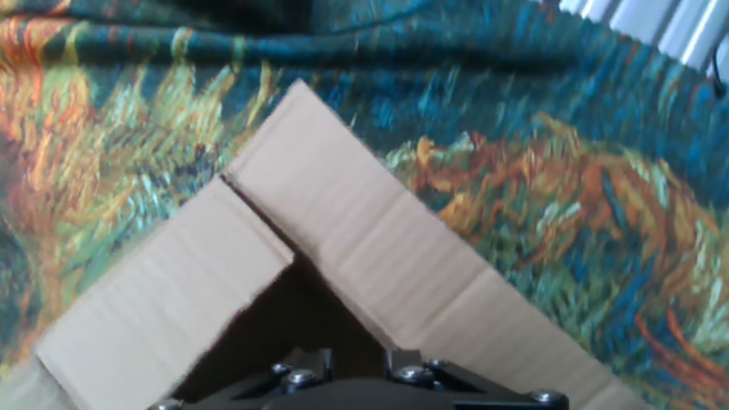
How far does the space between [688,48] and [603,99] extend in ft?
0.252

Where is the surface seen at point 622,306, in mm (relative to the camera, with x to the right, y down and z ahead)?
(172, 67, 390)

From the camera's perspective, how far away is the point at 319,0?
0.414 m

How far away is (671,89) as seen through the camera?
1.338 ft

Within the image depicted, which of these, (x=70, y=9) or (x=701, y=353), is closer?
(x=701, y=353)

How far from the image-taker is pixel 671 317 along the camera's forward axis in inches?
15.29

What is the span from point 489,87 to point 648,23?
0.129 metres

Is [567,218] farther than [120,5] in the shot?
No

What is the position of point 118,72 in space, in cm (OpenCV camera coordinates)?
(-17.5, -9.4, 41.6)

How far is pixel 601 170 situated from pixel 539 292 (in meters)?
0.096

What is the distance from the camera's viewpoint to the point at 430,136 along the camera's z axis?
0.410 meters

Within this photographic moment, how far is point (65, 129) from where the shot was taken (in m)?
0.412

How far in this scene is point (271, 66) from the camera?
1.354 feet

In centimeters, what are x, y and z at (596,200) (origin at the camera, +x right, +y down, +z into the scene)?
(16.0, -0.3, 40.2)

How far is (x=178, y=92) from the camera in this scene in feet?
1.365

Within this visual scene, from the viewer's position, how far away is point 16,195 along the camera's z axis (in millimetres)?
400

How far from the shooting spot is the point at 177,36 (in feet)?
1.276

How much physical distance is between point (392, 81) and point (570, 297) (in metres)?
0.192

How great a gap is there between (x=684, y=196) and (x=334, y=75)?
0.257m

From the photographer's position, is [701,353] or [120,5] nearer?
[701,353]

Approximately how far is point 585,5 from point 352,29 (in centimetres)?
17.3
